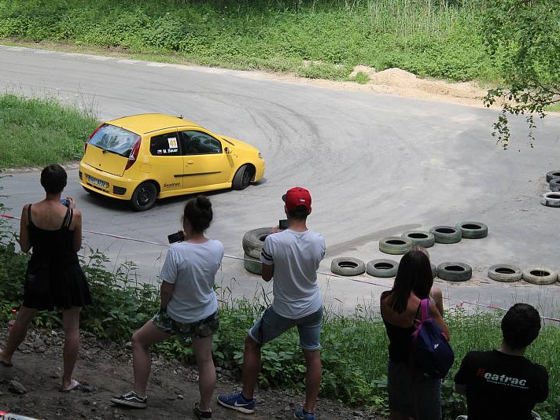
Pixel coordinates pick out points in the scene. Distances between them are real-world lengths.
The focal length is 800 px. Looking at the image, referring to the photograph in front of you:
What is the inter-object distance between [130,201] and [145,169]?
0.74 metres

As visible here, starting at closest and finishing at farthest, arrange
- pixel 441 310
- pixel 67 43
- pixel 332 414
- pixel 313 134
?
pixel 441 310 → pixel 332 414 → pixel 313 134 → pixel 67 43

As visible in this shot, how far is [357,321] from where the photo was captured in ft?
35.0

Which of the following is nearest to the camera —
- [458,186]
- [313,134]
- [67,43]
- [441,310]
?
[441,310]

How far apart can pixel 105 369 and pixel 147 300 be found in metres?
1.35

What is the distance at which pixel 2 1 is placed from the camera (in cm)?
3921

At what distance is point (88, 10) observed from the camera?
36547mm

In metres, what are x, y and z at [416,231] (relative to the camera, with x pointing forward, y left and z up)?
(16.37, -2.79, -0.44)

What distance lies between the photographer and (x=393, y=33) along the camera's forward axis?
33.6 m

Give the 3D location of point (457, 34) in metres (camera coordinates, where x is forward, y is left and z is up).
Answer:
(32.34, -7.16, 7.09)

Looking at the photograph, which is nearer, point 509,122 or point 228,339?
point 228,339

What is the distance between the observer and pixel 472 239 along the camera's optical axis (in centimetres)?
1643

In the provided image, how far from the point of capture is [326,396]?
300 inches

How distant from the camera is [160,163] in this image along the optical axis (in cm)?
1713

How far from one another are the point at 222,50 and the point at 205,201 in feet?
90.6

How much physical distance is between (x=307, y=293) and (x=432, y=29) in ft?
93.8

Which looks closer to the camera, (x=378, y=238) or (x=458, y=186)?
(x=378, y=238)

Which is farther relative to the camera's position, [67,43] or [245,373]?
[67,43]

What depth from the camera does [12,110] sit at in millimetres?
22003

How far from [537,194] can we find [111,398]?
14.7m

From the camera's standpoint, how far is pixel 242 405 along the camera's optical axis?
6698 mm

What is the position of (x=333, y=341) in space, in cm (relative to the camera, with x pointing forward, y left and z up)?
(830, -55, -136)

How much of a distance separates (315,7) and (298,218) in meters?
32.7
